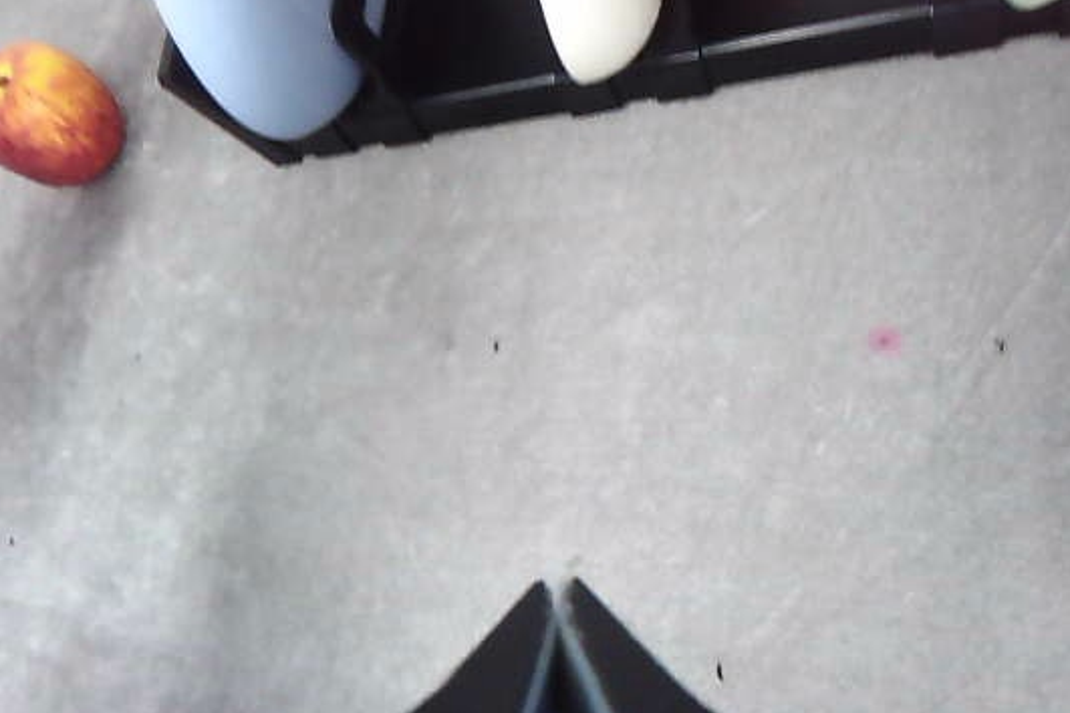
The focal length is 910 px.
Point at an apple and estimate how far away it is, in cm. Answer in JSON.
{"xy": [43, 115], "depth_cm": 48.0}
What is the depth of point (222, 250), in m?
0.481
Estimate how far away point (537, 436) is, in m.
0.383
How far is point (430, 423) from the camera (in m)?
0.405
